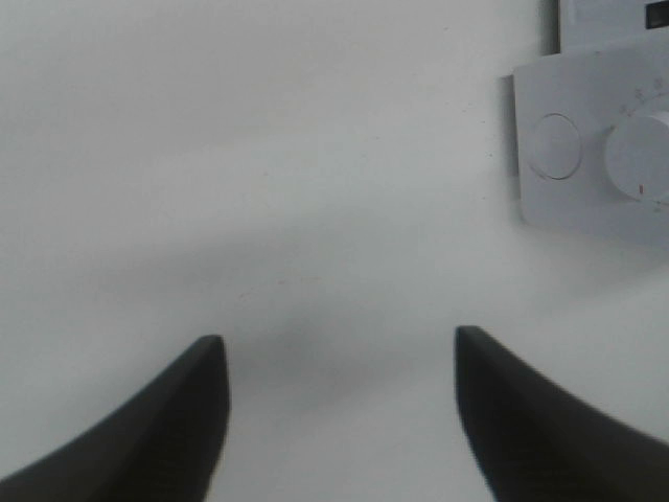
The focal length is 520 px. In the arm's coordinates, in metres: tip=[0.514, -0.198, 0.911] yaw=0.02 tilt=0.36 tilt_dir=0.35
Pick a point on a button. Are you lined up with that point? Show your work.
Button: pixel (552, 146)
Spot straight below the gripper: (223, 222)
Offset right in the image: about 0.167 m
Offset up in the image: about 0.037 m
Image right, in the arm's axes = (cos(yaw), sin(yaw)) = (cos(0.02), sin(0.02)) = (1.000, 0.020)
Image up, in the arm's axes = (-sin(yaw), cos(yaw)) = (-0.020, 1.000)
Move = offset right * image right + offset up * image up = 0.167 * (1.000, 0.020) + 0.037 * (-0.020, 1.000) = (0.166, 0.040) m
New position = tip + move = (0.514, -0.198) + (0.166, 0.040) = (0.680, -0.158) m
Distance to move = sqrt(0.166^2 + 0.040^2) = 0.171 m
Lined up (within 0.02 m)? 0.171 >= 0.02, so no
